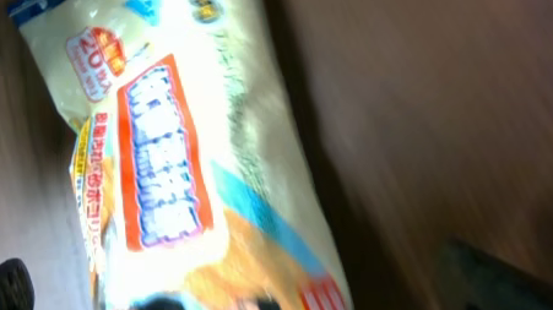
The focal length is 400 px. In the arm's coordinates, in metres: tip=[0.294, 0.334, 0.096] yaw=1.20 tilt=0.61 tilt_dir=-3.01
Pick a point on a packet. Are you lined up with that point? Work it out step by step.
Packet: at (218, 279)
Going straight down, the gripper lands at: (269, 244)
Offset right in the image: about -0.018 m
Offset up in the image: about -0.014 m
Image right, in the arm's axes = (cos(yaw), sin(yaw)) = (cos(1.20), sin(1.20)) = (0.362, 0.932)
Image up, in the arm's axes = (-sin(yaw), cos(yaw)) = (-0.932, 0.362)
Move = offset right * image right + offset up * image up = -0.018 * (0.362, 0.932) + (-0.014) * (-0.932, 0.362) = (0.007, -0.022) m
Target = tip + move = (0.294, 0.334) + (0.007, -0.022) = (0.301, 0.312) m
Length of the move = sqrt(0.007^2 + (-0.022)^2) = 0.023 m
Lined up (within 0.02 m)? 0.023 >= 0.02, so no
